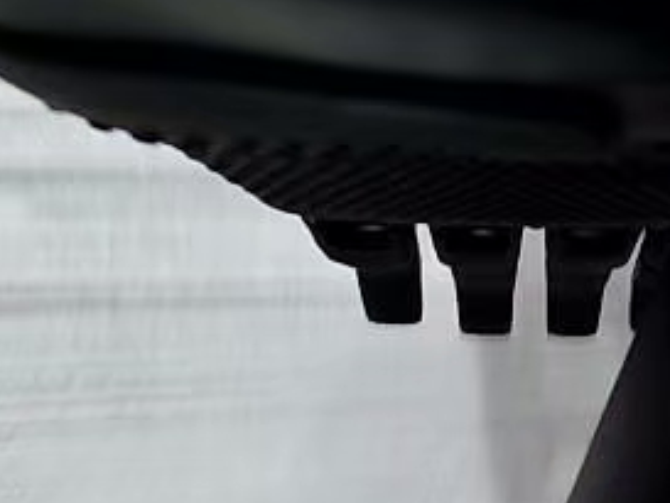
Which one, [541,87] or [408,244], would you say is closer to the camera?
[541,87]

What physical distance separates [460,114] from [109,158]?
80.6 cm

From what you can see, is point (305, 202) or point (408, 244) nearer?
point (305, 202)

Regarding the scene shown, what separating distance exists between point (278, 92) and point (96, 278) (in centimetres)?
71.6

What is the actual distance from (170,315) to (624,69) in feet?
2.287

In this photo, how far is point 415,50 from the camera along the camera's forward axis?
5.6 centimetres

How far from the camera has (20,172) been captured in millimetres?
819

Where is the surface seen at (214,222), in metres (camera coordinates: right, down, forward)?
(-0.108, -0.024, 0.791)

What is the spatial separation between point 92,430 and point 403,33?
2.157 feet

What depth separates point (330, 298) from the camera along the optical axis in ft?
2.421

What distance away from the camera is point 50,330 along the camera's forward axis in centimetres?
71.8

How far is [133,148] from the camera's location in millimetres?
842

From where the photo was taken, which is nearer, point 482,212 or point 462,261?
point 482,212

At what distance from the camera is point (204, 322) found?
72.2cm

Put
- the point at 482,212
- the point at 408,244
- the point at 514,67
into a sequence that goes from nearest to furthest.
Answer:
the point at 514,67 → the point at 482,212 → the point at 408,244

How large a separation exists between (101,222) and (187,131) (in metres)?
0.738

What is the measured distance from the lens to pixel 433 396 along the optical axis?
0.673m

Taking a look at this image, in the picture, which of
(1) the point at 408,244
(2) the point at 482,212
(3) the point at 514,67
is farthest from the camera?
(1) the point at 408,244

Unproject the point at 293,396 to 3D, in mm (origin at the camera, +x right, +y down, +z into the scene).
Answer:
(-37, 126, 676)

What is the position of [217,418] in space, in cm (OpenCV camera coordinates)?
(-9.8, 14.2, 66.6)

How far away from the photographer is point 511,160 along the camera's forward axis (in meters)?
0.077

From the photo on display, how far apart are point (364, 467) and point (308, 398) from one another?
0.082m

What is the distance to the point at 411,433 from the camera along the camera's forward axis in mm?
651
